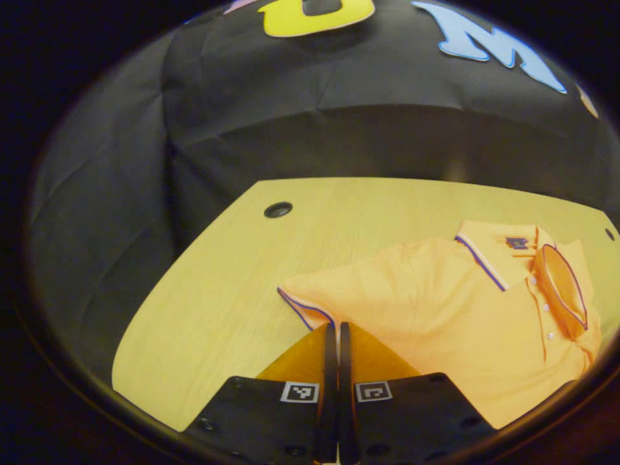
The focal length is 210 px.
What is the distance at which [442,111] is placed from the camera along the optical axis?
0.287 m

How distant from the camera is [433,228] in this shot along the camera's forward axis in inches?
10.28

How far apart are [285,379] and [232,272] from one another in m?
0.219

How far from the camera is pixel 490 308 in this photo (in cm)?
13.7

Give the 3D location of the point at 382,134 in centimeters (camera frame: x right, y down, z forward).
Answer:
(14.9, -24.4, 37.9)

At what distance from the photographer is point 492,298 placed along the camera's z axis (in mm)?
145

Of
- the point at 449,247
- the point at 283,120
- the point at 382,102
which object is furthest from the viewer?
the point at 283,120

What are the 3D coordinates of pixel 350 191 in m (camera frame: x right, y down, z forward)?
(0.079, -0.094, 0.401)

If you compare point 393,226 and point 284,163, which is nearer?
point 393,226

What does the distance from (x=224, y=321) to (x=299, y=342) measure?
133mm

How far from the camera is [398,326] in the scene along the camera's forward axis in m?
0.157

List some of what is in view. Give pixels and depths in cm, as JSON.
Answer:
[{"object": "wooden table", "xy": [233, 271], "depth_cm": 27.0}, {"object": "orange polo shirt", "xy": [472, 323], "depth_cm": 13.3}]

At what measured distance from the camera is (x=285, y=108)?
413mm

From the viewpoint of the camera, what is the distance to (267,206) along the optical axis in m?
0.409

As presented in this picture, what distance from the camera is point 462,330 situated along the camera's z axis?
0.132m

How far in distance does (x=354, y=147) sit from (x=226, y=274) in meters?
0.390

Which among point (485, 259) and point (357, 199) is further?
point (357, 199)

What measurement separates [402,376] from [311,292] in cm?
14.7
